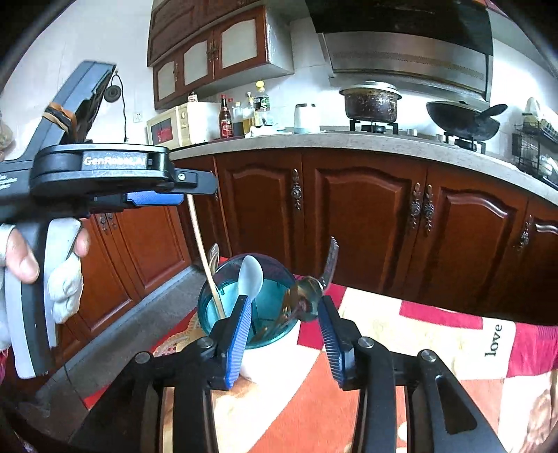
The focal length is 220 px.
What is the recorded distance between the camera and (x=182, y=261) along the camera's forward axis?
4.203 feet

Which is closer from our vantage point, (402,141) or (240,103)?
(402,141)

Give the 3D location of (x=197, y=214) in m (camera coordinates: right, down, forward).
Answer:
(-0.441, -0.173, 1.071)

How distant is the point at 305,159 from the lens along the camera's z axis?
661 millimetres

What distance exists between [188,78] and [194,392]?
5.234 ft

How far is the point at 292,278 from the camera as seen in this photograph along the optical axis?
255 millimetres

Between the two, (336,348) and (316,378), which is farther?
(316,378)

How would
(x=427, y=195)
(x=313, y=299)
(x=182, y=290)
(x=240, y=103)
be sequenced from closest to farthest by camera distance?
(x=313, y=299) → (x=427, y=195) → (x=240, y=103) → (x=182, y=290)

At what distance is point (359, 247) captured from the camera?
72.3 centimetres

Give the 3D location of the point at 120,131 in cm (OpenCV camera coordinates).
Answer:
(-116.4, -84.3, 106.2)

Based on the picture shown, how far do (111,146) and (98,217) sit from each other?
3.370 feet

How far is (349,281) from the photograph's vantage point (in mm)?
810

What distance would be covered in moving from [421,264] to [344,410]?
592 millimetres

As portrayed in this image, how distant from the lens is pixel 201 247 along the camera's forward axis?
0.791 feet

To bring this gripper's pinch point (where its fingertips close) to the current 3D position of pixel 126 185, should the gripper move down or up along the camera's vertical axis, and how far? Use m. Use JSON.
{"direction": "up", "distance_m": 0.071}

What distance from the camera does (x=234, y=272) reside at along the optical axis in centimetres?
27.7

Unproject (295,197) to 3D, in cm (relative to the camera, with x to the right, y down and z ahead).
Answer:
(5.0, -17.9, 74.8)

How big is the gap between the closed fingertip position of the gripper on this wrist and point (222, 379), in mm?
74

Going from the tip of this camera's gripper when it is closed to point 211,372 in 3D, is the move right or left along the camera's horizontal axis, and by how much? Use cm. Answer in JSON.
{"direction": "left", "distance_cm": 2.4}

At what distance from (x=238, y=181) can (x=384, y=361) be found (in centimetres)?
86.7

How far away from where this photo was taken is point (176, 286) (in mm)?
1271

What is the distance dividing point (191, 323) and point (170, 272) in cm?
99.2

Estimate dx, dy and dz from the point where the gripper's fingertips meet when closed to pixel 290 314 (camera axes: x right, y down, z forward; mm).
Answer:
(7, 24, 60)

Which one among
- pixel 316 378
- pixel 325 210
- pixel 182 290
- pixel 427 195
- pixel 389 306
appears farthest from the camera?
pixel 182 290

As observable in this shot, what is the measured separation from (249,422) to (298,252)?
705 millimetres

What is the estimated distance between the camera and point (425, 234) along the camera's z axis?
1.875ft

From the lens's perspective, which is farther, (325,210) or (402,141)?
(325,210)
